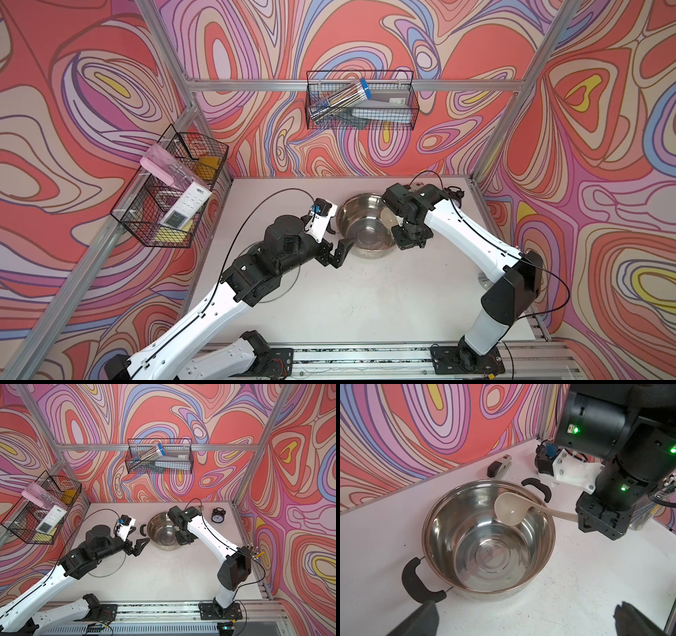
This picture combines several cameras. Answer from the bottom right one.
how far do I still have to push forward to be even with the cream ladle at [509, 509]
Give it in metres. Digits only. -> 0.355
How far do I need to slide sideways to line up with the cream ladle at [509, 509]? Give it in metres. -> left by 0.045
